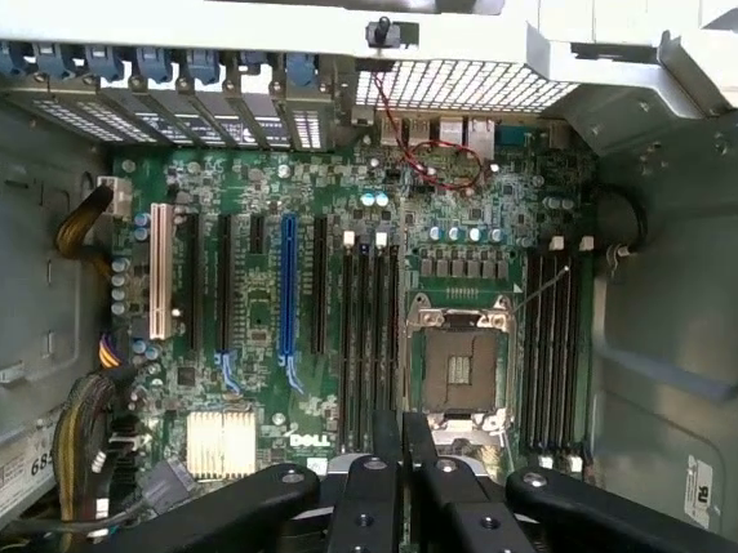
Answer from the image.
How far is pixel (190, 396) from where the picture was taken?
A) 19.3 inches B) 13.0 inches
B)

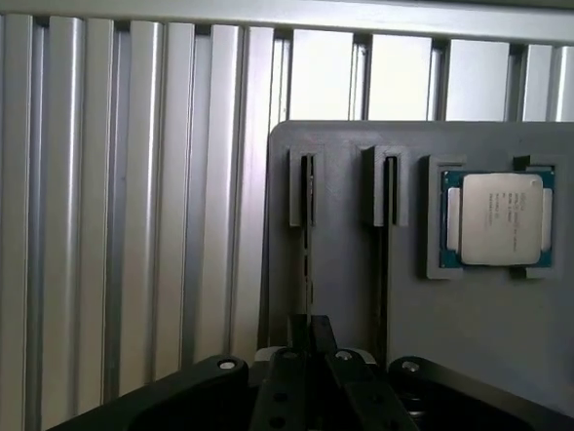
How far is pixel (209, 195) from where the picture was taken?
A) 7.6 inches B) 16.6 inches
A)

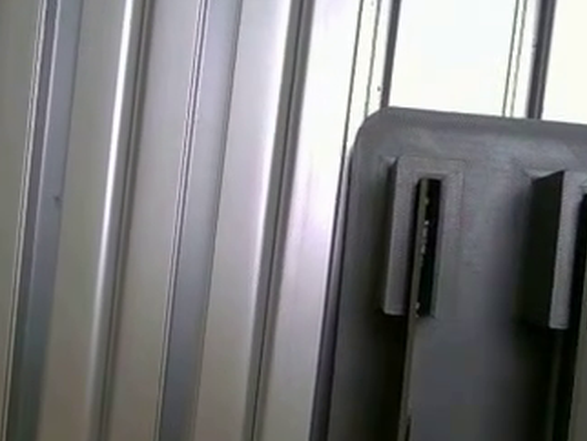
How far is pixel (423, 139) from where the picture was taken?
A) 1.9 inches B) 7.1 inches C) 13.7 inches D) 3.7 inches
B)

